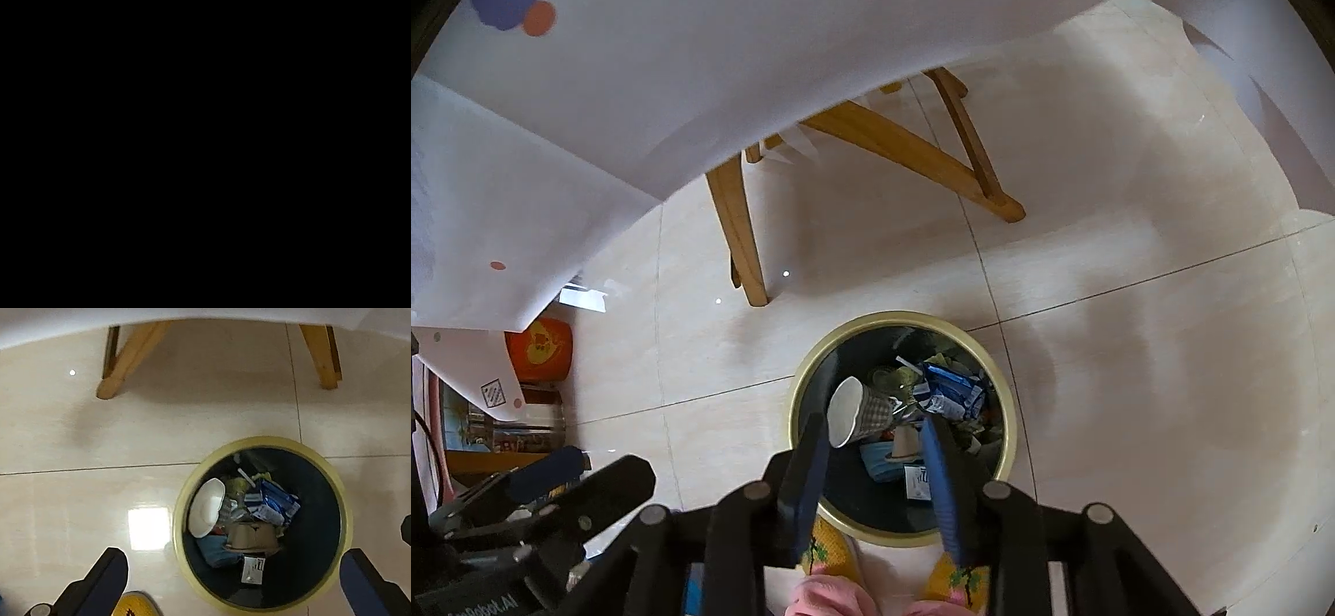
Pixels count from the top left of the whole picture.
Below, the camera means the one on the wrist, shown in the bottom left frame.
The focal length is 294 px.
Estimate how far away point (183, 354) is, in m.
0.614
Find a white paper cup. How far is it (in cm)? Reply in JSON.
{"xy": [208, 507], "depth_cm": 42.9}
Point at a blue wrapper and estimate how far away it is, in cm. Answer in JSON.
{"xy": [273, 503], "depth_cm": 51.1}
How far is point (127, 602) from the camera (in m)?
0.533
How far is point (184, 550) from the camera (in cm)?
34.5
